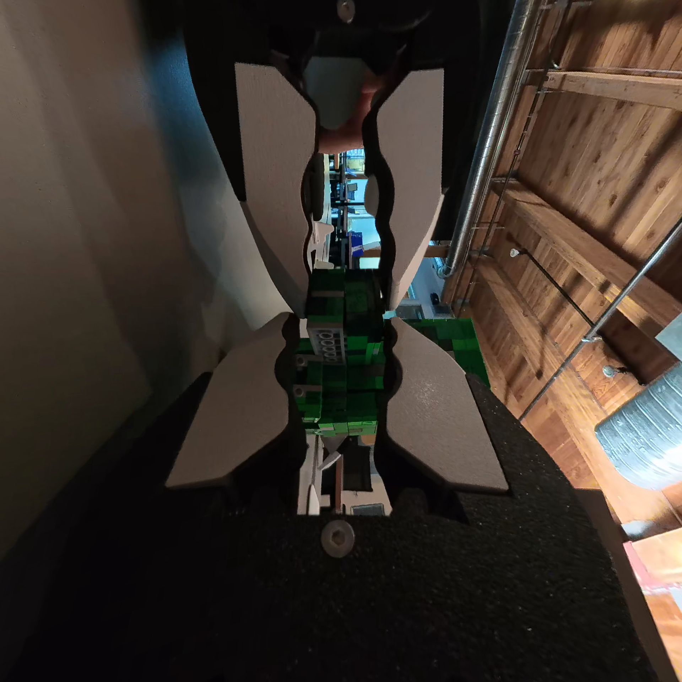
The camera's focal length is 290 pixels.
is the point at <530, 11> behind the point at <405, 388> depth-wise
Return a boolean. -> true
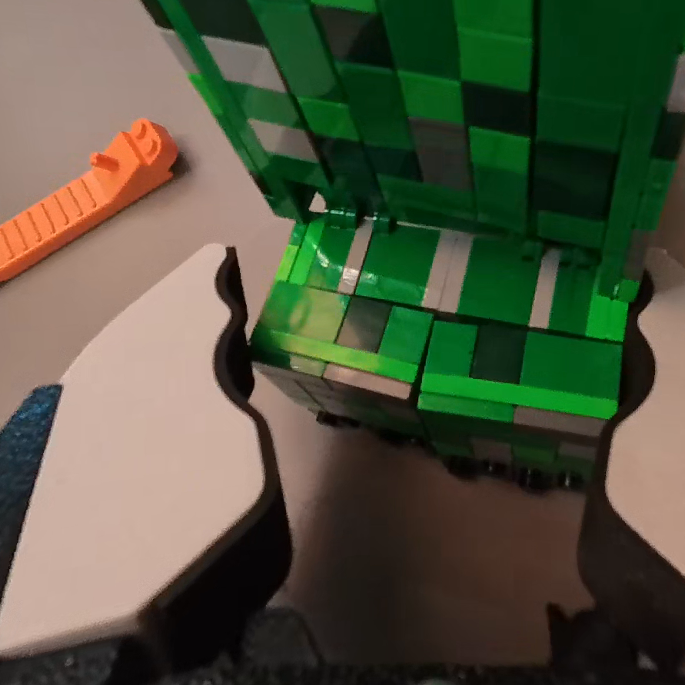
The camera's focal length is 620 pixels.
is the point at <676, 131> behind the point at <213, 173> depth-wise
Return a boolean. -> false
